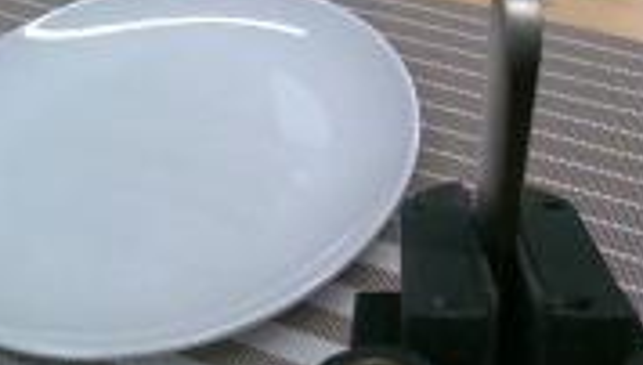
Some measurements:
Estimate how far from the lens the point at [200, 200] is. About 30.6 cm
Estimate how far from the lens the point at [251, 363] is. About 26.0 cm
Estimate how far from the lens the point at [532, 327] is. About 7.7 cm
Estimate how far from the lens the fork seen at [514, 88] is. About 8.0 cm
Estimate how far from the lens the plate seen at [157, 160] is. About 32.3 cm
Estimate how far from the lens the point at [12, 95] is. About 35.1 cm
